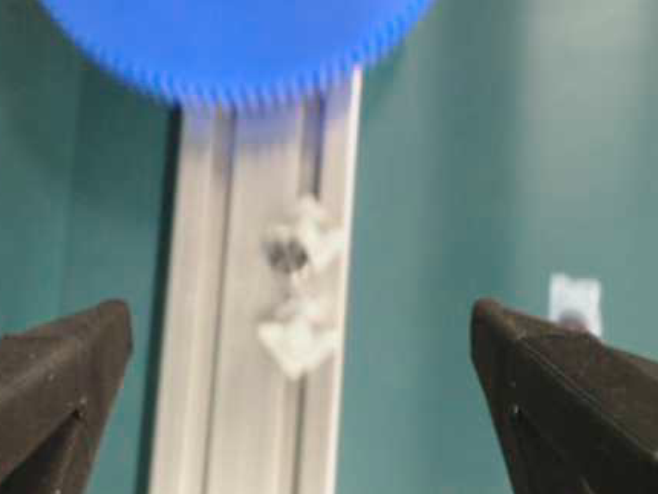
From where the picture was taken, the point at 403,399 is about 14 in away.
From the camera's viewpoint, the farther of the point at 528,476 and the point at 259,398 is the point at 259,398.
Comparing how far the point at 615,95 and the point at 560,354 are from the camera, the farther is the point at 615,95.
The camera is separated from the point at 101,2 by 13 in.
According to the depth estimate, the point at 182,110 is 15 in from the camera.
